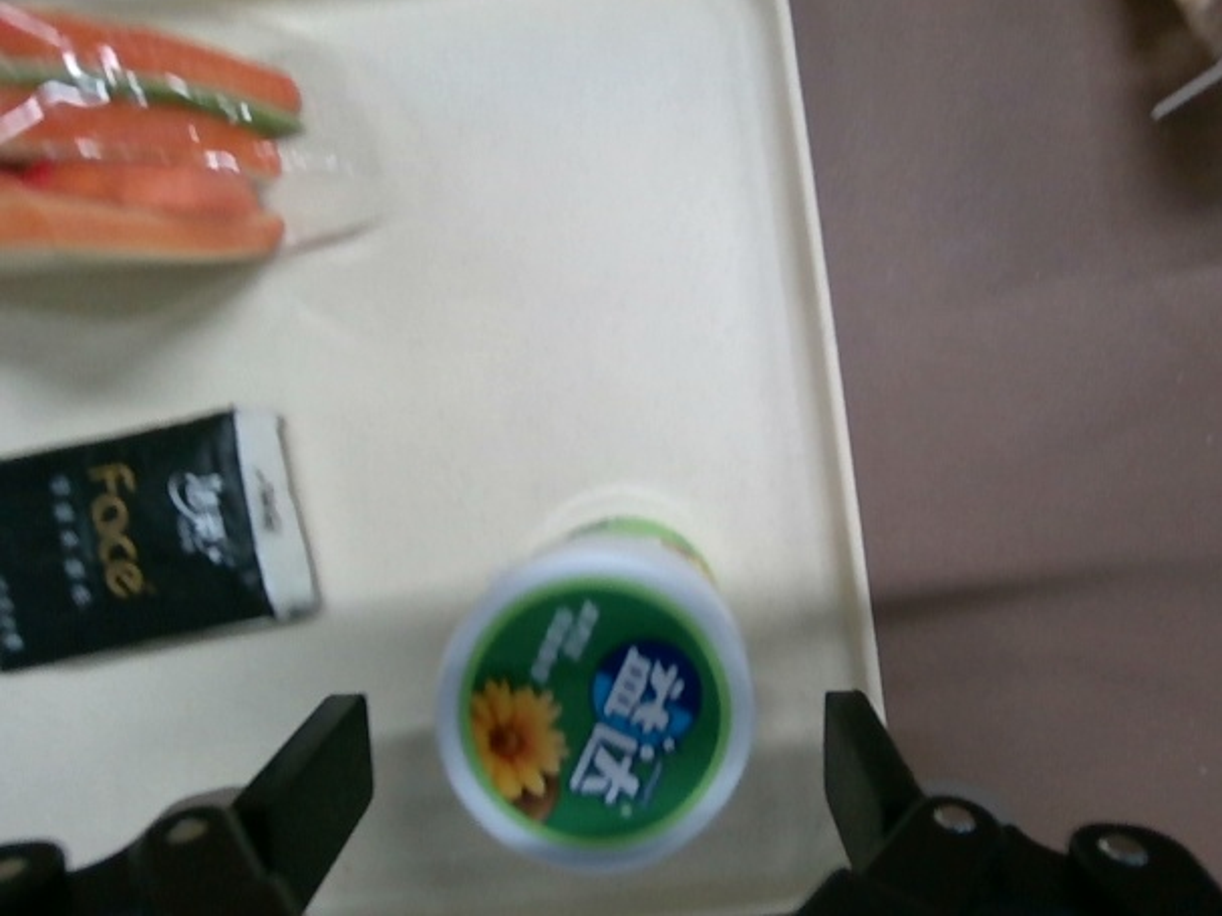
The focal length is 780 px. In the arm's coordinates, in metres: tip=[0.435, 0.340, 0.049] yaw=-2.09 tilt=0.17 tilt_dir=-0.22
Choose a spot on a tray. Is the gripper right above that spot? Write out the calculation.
Tray: at (574, 327)
Where the gripper would land: (604, 700)
Offset right in the picture ≈ -0.014 m
Offset up in the picture ≈ 0.085 m
Picture right, in the arm's axes = (cos(yaw), sin(yaw)) = (cos(-2.09), sin(-2.09)) = (-0.496, -0.868)
Picture up, in the arm's axes = (-sin(yaw), cos(yaw)) = (0.868, -0.496)
Move = offset right · picture right + offset up · picture up = -0.014 · (-0.496, -0.868) + 0.085 · (0.868, -0.496) = (0.081, -0.030) m
Target = tip + move = (0.435, 0.340) + (0.081, -0.030) = (0.516, 0.310) m
Distance to move = √(0.081² + (-0.030)²) = 0.086 m
Lined up (within 0.02 m)? 0.086 ≥ 0.02, so no
